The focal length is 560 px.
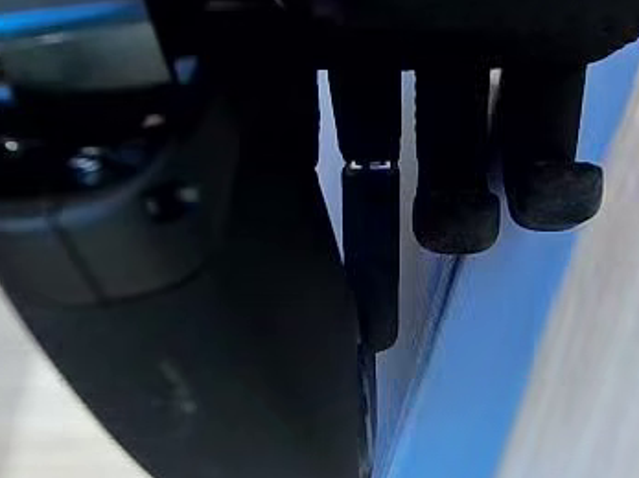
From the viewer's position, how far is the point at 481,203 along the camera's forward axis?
0.107 metres

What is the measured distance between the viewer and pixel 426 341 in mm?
129

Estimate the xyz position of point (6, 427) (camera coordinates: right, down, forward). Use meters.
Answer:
(-0.149, 0.091, 0.301)

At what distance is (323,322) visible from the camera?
0.219 ft

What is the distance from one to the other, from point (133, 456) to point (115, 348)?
0.019 metres

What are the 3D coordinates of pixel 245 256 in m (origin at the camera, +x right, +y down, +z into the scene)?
(-0.007, 0.002, 0.056)

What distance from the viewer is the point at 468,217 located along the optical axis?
0.107m

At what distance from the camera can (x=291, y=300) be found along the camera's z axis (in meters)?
0.062

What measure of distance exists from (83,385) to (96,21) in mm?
36

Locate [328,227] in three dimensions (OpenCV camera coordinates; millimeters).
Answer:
(1, -2, 68)

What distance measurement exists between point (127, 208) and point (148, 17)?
0.015m

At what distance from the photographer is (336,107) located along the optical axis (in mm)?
122

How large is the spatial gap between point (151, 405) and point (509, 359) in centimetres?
9.7

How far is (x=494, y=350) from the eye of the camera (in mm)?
133

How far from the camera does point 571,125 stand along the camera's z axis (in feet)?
0.335

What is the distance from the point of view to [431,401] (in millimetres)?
133
